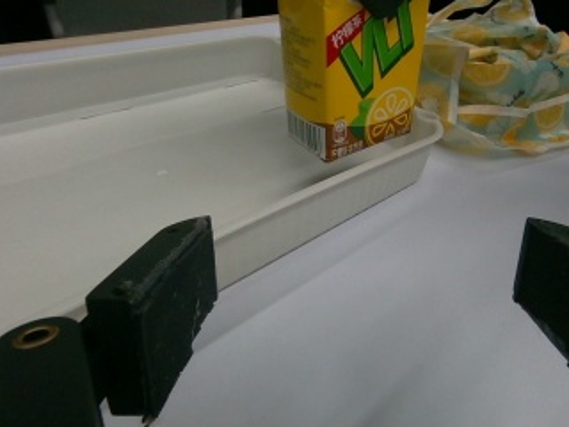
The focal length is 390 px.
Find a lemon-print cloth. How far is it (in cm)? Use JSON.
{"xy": [505, 70], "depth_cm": 30.6}
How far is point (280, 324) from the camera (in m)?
0.177
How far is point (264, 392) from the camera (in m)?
0.152
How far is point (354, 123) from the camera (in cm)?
21.2
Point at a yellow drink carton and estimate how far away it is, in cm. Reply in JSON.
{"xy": [352, 50], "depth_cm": 18.8}
